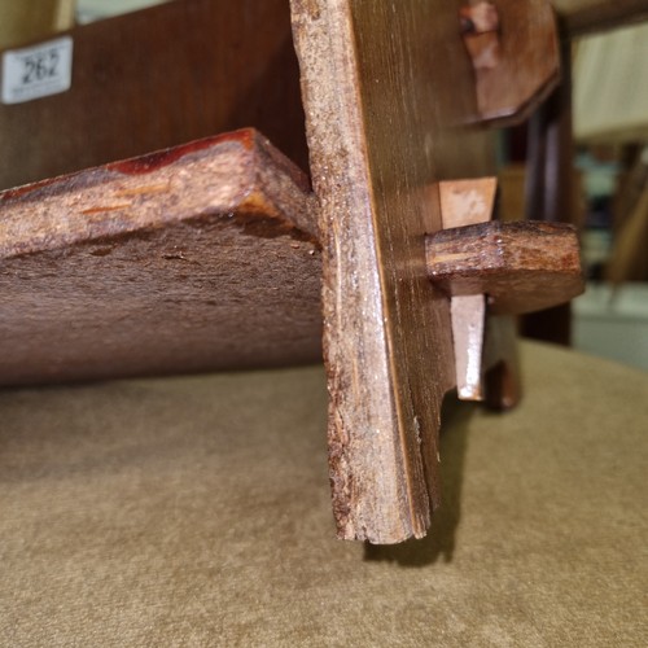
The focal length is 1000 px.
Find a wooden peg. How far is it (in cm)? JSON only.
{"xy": [468, 305], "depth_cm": 22.1}
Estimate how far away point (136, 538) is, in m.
0.228
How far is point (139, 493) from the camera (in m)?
0.253
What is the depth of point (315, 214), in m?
0.172
